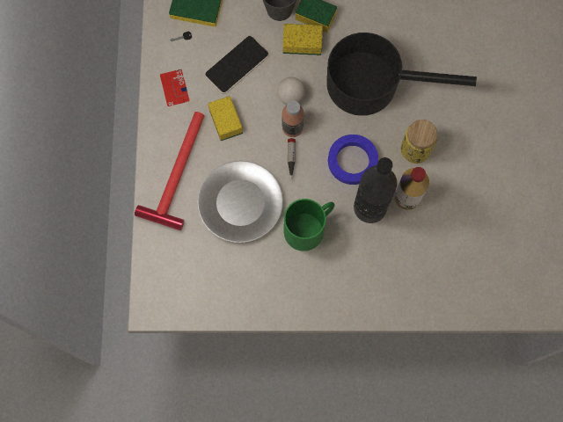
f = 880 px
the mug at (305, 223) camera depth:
6.5 ft
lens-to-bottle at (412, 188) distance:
6.2 ft
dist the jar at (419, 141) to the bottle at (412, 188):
0.4 ft
